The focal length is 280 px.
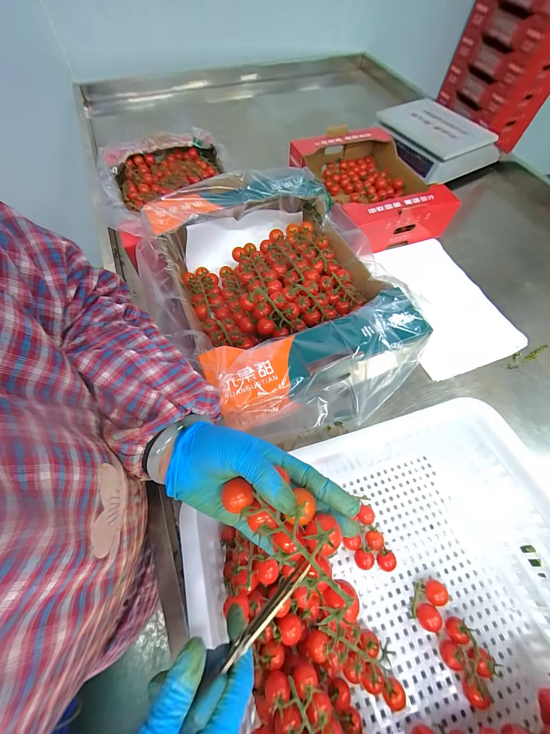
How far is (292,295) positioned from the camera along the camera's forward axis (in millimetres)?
438

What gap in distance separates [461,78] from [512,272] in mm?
1282

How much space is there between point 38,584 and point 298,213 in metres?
0.57

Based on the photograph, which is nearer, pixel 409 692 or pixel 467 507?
pixel 409 692

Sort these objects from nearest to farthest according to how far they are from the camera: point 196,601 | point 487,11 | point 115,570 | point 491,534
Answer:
point 115,570, point 196,601, point 491,534, point 487,11

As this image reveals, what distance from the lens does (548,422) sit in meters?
0.54

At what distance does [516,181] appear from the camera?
912 millimetres

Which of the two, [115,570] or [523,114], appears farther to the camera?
[523,114]

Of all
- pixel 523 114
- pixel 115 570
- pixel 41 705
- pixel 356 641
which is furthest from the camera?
pixel 523 114

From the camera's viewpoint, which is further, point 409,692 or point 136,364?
point 409,692

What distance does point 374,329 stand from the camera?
14.27 inches

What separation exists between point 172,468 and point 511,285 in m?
0.86

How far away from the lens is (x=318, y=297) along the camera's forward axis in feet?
1.41

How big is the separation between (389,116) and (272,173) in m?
0.67

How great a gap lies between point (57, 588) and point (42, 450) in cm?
7.5

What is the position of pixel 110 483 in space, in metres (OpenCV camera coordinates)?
(-0.118, 0.084, 0.205)

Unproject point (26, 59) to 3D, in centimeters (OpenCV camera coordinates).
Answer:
(-69.4, -85.7, 79.0)

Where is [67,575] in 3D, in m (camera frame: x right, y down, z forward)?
(-0.116, 0.116, 0.158)

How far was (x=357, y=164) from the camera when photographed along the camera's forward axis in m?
0.88

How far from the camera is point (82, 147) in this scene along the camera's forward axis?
2.776 feet

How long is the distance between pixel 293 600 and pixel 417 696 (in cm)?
18.3

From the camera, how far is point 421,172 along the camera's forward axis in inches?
32.75

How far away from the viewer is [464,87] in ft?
4.37
